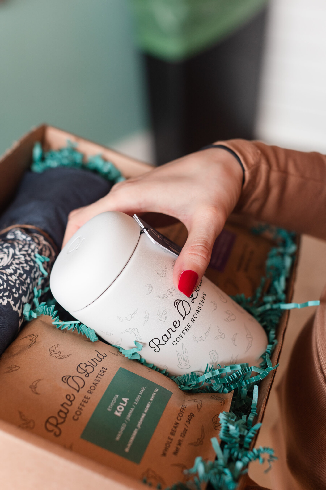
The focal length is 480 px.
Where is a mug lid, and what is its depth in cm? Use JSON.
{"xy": [93, 259], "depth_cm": 31.8}
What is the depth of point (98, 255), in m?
0.318
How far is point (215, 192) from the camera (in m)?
0.397
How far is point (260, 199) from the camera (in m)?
0.462
